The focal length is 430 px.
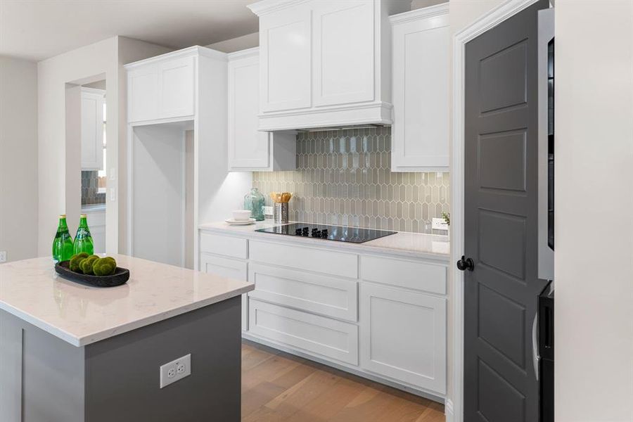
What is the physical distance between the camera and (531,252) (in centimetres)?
158

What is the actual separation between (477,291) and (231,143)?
2.45 meters

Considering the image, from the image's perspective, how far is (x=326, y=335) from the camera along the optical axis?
116 inches

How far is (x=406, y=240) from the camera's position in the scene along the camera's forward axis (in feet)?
9.37

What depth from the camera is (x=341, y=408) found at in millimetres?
2508

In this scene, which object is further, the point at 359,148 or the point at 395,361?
the point at 359,148

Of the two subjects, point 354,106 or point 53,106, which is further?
point 53,106

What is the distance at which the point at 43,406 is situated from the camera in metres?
1.52

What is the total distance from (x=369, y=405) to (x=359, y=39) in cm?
226

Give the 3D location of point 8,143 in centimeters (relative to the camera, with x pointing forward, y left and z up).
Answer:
(504, 357, 79)

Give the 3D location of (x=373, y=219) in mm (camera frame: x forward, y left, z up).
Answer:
(3334, -435, -62)

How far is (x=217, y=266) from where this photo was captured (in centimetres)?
354

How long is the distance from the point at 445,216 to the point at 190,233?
2.73 m

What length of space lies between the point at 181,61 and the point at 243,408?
277cm

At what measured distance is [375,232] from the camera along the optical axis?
3186 millimetres

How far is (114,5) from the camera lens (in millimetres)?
3465

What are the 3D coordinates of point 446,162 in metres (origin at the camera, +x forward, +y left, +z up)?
(2.63, -0.79, 0.30)

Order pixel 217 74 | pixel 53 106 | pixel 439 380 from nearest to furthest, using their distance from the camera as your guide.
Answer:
pixel 439 380 → pixel 217 74 → pixel 53 106

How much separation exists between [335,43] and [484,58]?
1.27 metres

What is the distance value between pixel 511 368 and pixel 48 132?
215 inches

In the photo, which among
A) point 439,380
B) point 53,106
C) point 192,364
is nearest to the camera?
point 192,364

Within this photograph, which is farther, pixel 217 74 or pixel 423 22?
pixel 217 74

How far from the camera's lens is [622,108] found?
0.37 metres
